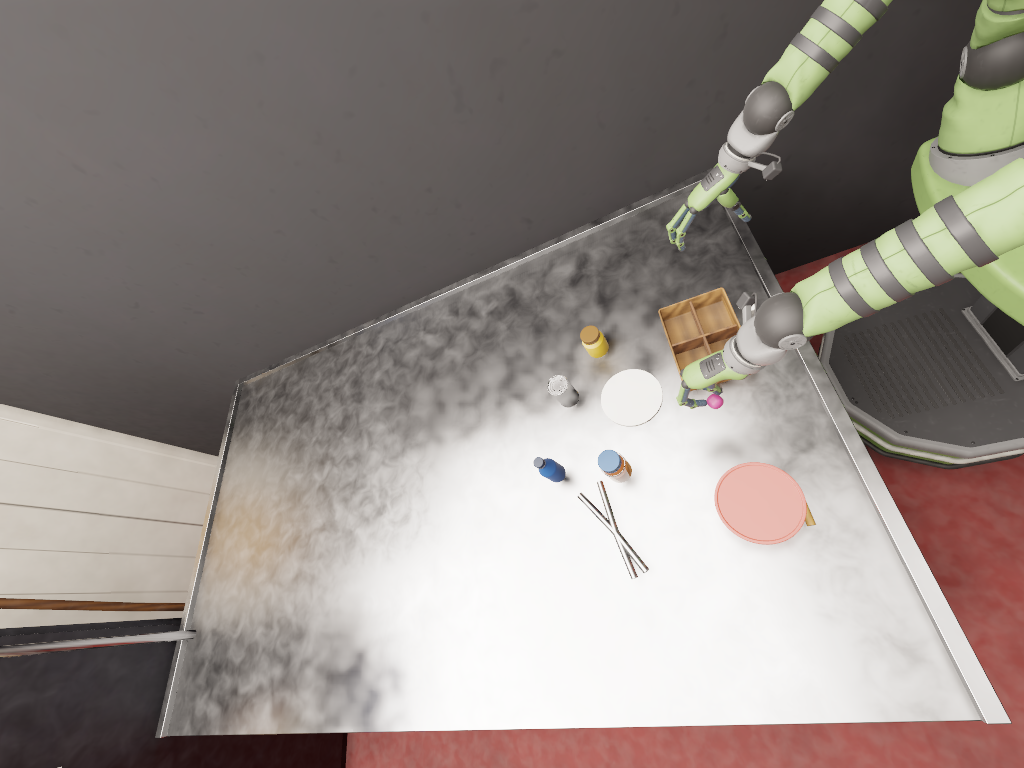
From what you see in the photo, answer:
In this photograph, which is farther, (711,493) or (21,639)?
(21,639)

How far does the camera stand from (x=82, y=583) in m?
2.22

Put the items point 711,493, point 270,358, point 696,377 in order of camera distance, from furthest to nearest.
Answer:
1. point 270,358
2. point 711,493
3. point 696,377

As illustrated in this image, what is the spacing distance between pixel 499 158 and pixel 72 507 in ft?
9.33

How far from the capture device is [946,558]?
1.34 meters

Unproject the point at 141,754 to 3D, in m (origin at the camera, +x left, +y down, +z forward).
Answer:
(1.154, 1.154, 1.324)

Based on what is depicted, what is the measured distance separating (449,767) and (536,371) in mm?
1702

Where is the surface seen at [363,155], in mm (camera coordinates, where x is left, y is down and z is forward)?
(430, -661, 1230)

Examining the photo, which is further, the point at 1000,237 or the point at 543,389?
the point at 543,389

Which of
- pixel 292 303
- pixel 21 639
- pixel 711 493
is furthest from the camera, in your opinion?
pixel 292 303

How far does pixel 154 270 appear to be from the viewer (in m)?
1.51

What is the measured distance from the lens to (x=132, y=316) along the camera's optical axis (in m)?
1.70

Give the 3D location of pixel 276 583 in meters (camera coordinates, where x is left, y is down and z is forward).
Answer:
(0.774, 0.656, 1.398)

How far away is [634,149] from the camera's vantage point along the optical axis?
1.31 metres

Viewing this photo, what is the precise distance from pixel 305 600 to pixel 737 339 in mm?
1401

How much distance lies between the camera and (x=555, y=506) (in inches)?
42.54

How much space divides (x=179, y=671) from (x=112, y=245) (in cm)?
143.9

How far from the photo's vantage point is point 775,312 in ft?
1.87

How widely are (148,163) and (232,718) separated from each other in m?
1.62

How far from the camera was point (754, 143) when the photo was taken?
2.437 feet

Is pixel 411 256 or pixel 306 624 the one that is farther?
pixel 411 256

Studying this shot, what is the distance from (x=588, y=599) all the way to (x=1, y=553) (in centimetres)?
279.5

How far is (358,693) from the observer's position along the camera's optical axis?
112.2 centimetres
